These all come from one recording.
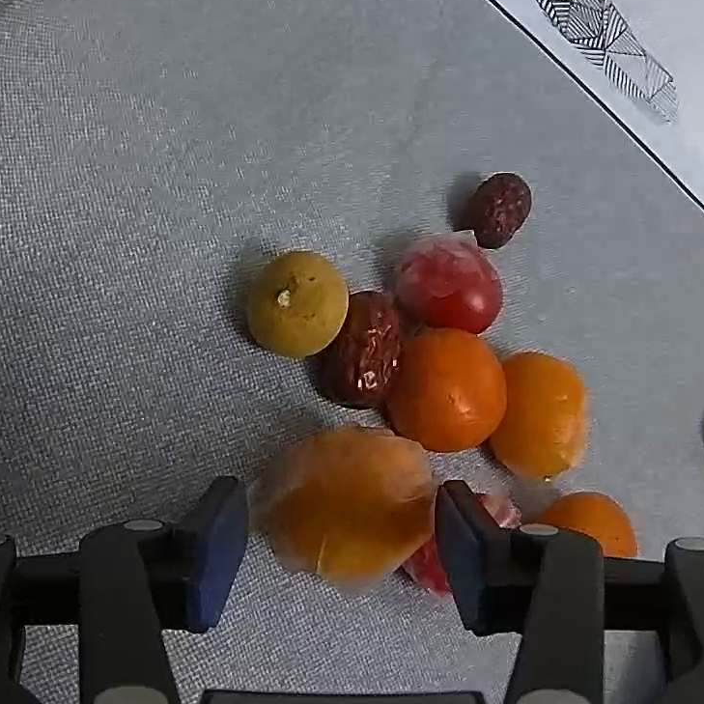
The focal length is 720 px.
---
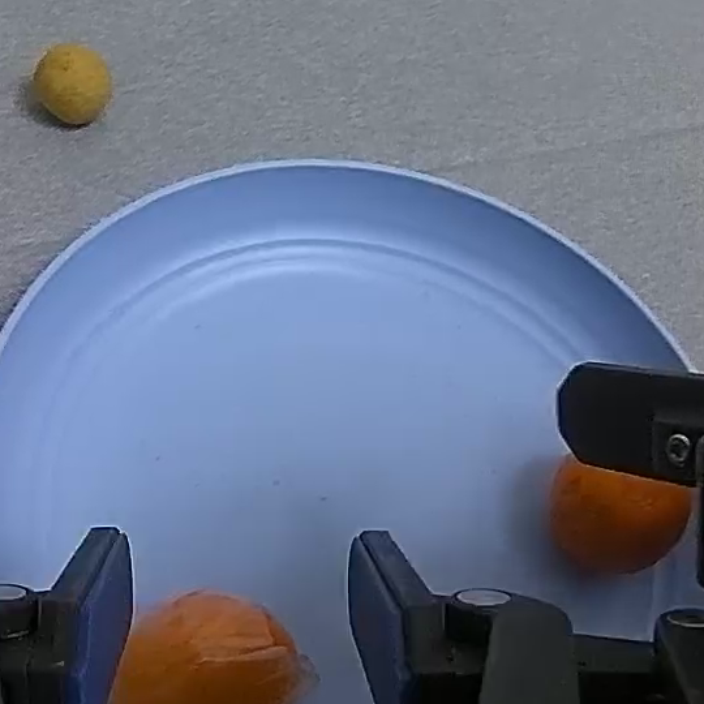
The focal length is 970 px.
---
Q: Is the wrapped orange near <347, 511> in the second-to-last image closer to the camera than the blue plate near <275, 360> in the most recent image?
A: yes
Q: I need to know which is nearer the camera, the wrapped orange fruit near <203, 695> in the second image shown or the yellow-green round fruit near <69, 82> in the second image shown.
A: wrapped orange fruit
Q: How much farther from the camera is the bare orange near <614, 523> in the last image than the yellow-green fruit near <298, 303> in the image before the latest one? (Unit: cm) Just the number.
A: 4.6
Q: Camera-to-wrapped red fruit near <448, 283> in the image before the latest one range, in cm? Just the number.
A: 21.5
